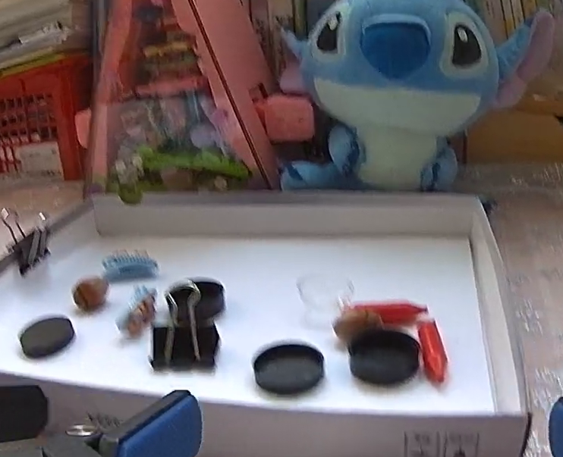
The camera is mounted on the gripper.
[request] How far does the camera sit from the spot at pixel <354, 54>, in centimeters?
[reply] approximately 38.6 cm
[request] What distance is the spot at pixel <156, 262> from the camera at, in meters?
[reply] approximately 0.389 m
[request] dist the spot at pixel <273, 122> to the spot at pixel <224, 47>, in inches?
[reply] approximately 2.9 in
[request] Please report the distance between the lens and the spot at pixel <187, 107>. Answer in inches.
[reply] approximately 17.9 in
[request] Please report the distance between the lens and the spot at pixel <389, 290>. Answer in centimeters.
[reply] approximately 32.8 cm
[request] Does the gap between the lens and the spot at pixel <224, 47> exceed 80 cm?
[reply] no
